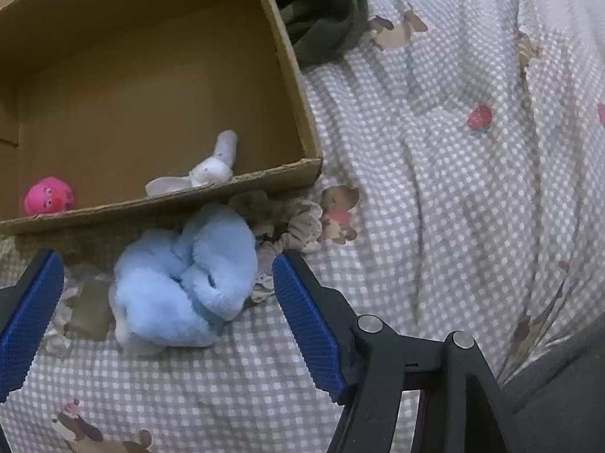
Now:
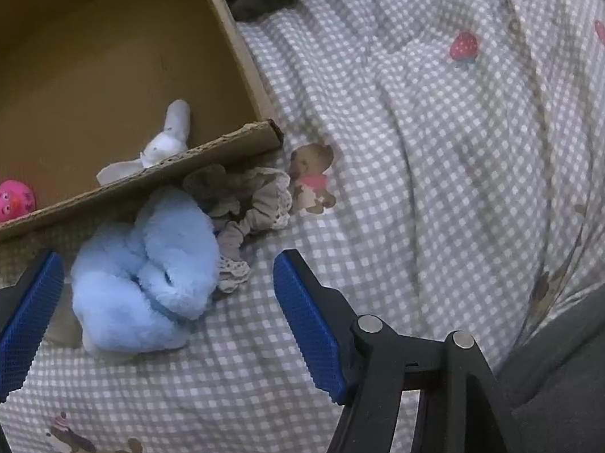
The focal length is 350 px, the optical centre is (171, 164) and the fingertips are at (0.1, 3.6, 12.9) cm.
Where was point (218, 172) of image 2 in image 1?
[261, 198]
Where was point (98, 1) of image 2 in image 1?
[163, 28]
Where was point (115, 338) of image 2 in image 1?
[156, 329]
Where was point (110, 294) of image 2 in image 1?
[156, 290]
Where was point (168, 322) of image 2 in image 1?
[204, 321]
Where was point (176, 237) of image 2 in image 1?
[224, 246]
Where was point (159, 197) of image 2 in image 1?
[212, 210]
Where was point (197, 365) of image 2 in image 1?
[220, 364]
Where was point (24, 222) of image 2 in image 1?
[65, 218]
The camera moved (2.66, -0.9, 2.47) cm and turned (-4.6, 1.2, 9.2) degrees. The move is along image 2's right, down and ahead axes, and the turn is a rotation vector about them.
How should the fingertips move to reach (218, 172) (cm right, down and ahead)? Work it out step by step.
Same point in image 1: (261, 198)
Lens distortion: too large to triangulate
Depth by eye ≈ 18.5 cm
Right of the camera = (x - centre x) × depth / focal length = (218 - 171) × 18.5 / 350 = 2.5 cm
Down from the camera = (y - centre y) × depth / focal length = (172 - 164) × 18.5 / 350 = 0.4 cm
From the fingertips = (right, down, depth) - fingertips = (2.5, 0.4, 18.5) - (0.1, 3.6, 12.9) = (2.4, -3.2, 5.6) cm
Would the fingertips close on that exact spot? no
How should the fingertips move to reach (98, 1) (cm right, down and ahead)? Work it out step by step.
Same point in image 1: (163, 28)
Lens distortion: too large to triangulate
Depth by eye ≈ 27.1 cm
Right of the camera ≈ -6.2 cm
Down from the camera ≈ -13.9 cm
From the fingertips = (right, down, depth) - fingertips = (-6.2, -13.9, 27.1) - (0.1, 3.6, 12.9) = (-6.3, -17.5, 14.2) cm
Would the fingertips close on that exact spot? no
